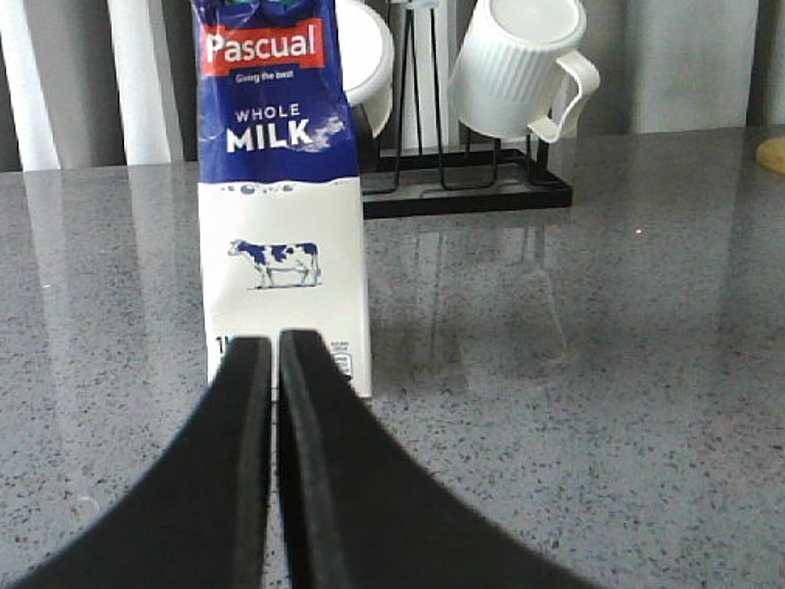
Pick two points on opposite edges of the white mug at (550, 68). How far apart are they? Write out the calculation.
Real size: about 9.6 cm
Edges: (465, 40), (597, 84)
Apparent size = sqrt((597 - 465)^2 + (84 - 40)^2) = 139 px
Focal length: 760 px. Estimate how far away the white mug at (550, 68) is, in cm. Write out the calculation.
Depth = focal length * real size / apparent size = 760 * 9.6 / 139 = 52.5 cm
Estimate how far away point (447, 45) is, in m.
0.71
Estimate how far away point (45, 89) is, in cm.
74.9
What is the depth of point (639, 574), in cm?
25.0
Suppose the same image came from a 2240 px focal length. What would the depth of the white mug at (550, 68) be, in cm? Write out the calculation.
Depth = focal length * real size / apparent size = 2240 * 9.6 / 139 = 154.7 cm
